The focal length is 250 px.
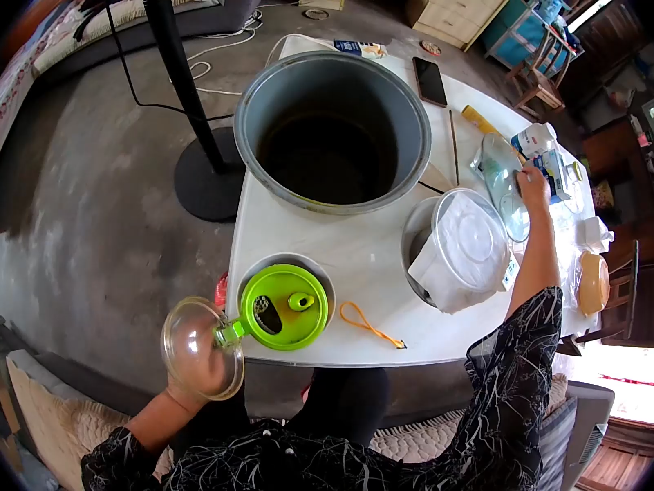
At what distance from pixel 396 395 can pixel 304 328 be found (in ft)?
2.625

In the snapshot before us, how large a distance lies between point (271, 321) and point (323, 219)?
0.628ft

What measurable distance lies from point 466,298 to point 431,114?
1.371 ft

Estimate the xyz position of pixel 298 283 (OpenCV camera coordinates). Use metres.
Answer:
(-0.025, 0.034, 0.222)

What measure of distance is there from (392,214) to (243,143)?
27.6cm

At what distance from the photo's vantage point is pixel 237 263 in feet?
1.209

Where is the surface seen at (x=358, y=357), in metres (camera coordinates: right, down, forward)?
(0.051, 0.181, 0.379)

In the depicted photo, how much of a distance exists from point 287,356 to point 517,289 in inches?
14.39

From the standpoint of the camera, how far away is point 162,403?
0.248 m

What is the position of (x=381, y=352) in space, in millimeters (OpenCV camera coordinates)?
(89, 176, 383)

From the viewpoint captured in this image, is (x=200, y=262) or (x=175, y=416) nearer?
(x=175, y=416)

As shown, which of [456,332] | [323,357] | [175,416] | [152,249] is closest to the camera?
[175,416]

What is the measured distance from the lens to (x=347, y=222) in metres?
0.405

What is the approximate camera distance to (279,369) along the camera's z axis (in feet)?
2.455

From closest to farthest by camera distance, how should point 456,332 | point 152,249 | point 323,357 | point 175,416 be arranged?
point 175,416 < point 323,357 < point 456,332 < point 152,249

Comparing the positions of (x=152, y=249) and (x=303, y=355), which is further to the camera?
(x=152, y=249)

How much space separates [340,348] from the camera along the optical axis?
1.229 ft

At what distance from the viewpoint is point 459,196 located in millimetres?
313

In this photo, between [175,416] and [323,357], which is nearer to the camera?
[175,416]

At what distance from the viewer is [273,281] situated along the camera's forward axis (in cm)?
22.0

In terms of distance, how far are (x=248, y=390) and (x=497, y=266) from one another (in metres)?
0.816

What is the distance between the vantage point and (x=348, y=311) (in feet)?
1.247

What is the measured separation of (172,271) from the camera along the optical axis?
0.751m
